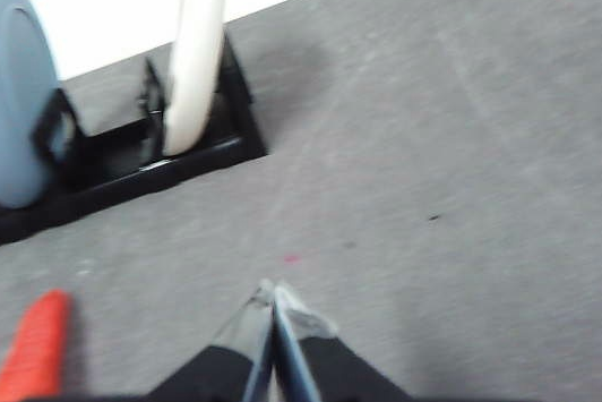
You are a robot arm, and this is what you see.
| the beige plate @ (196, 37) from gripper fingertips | 25 cm. |
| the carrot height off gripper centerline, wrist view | Down by 12 cm. |
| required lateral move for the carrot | Left. |
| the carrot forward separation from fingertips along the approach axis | 13 cm. |
